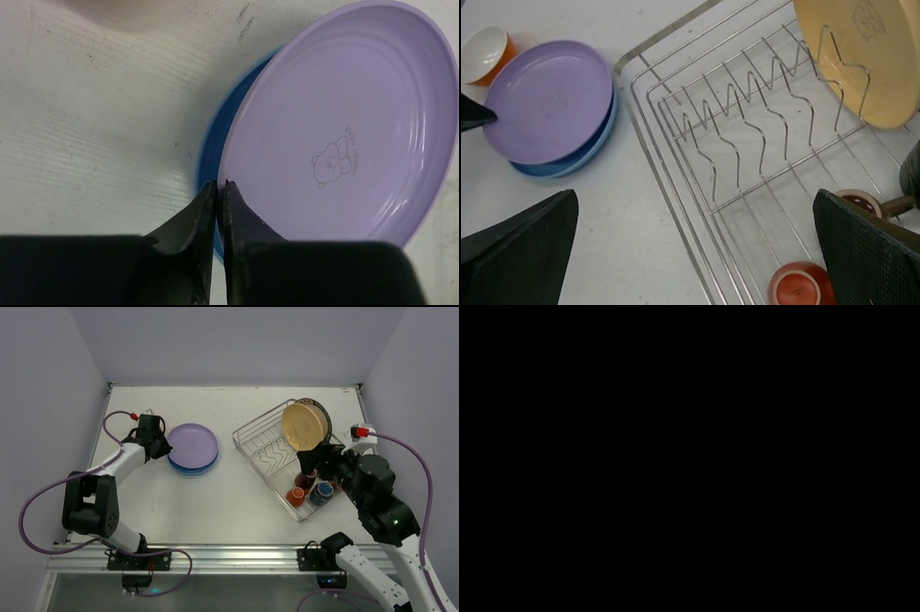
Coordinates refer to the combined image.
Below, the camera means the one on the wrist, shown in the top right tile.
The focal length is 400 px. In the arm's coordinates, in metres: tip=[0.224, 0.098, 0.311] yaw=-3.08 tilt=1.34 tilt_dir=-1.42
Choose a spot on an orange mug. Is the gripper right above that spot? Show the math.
Orange mug: at (801, 295)
Where the gripper would land: (794, 265)
Gap right in the picture ≈ 0.005 m
Gap up in the picture ≈ -0.024 m
Picture right, in the arm's axes = (cos(yaw), sin(yaw)) = (cos(-3.08), sin(-3.08)) = (-0.998, -0.062)
Picture up, in the arm's axes = (-sin(yaw), cos(yaw)) = (0.062, -0.998)
Move = gap right × picture right + gap up × picture up = 0.005 × (-0.998, -0.062) + (-0.024) × (0.062, -0.998) = (-0.006, 0.024) m
Goal = tip + move = (0.224, 0.098) + (-0.006, 0.024) = (0.218, 0.122) m
Distance to move = √((-0.006)² + 0.024²) = 0.025 m
Lined up (within 0.02 m)? 0.025 ≥ 0.02, so no
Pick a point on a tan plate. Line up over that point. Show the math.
Tan plate: at (862, 18)
Where the gripper would land: (794, 265)
Gap right in the picture ≈ 0.090 m
Gap up in the picture ≈ 0.213 m
Picture right, in the arm's axes = (cos(yaw), sin(yaw)) = (cos(-3.08), sin(-3.08)) = (-0.998, -0.062)
Picture up, in the arm's axes = (-sin(yaw), cos(yaw)) = (0.062, -0.998)
Move = gap right × picture right + gap up × picture up = 0.090 × (-0.998, -0.062) + 0.213 × (0.062, -0.998) = (-0.077, -0.218) m
Goal = tip + move = (0.224, 0.098) + (-0.077, -0.218) = (0.147, -0.120) m
Distance to move = √((-0.077)² + (-0.218)²) = 0.231 m
Lined up before the move (within 0.02 m)? 0.231 ≥ 0.02, so no
